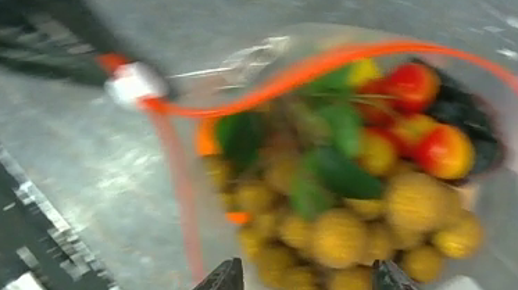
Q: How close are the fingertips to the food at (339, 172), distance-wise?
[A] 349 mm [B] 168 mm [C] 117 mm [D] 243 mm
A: C
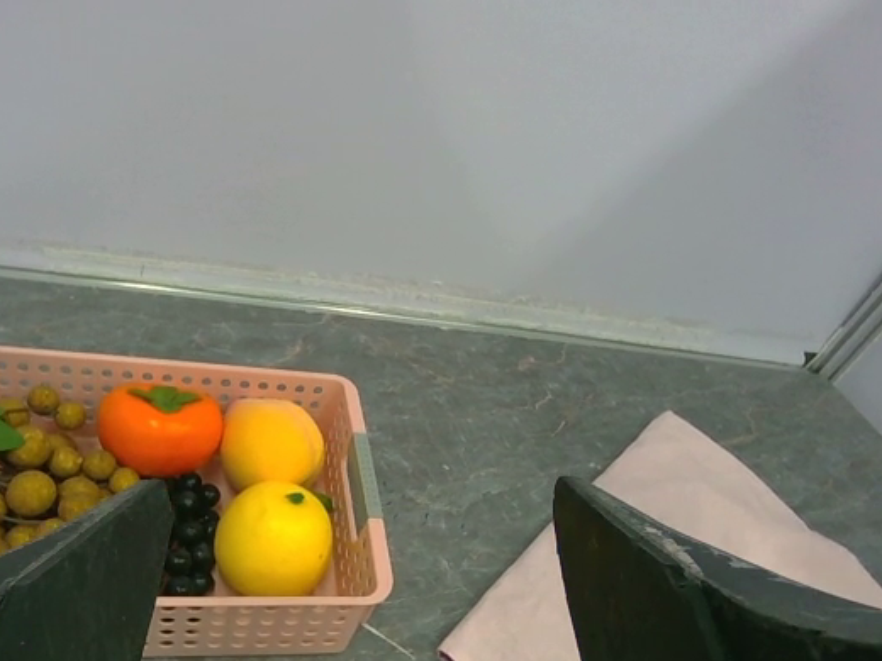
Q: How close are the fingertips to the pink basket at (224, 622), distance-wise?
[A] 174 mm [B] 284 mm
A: B
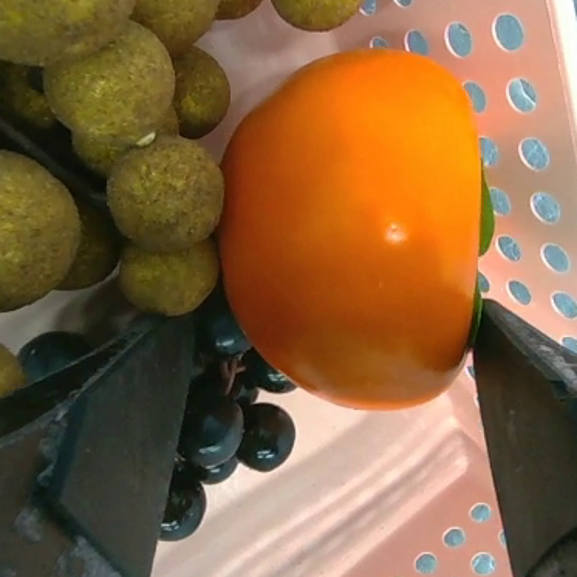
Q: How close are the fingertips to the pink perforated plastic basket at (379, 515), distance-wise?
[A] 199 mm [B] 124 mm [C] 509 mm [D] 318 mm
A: B
